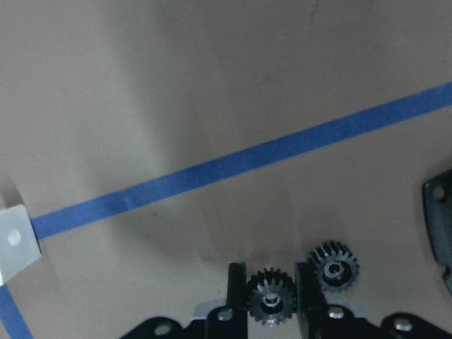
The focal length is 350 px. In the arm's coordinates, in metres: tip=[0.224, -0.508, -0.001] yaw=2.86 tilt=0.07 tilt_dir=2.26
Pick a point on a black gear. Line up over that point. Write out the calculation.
Black gear: at (335, 265)
Spot straight below the gripper: (270, 284)
Gap right in the picture: about 0.031 m
Gap up in the picture: about 0.008 m
Picture right, in the arm's axes = (cos(yaw), sin(yaw)) = (cos(2.86), sin(2.86)) = (-0.961, 0.278)
Picture up, in the arm's axes = (-sin(yaw), cos(yaw)) = (-0.278, -0.961)
Move = gap right * picture right + gap up * picture up = 0.031 * (-0.961, 0.278) + 0.008 * (-0.278, -0.961) = (-0.032, 0.001) m
Target = tip + move = (0.224, -0.508) + (-0.032, 0.001) = (0.192, -0.507) m
Distance to move = sqrt((-0.032)^2 + 0.001^2) = 0.032 m
Lined up already (within 0.02 m)? 0.032 >= 0.02, so no
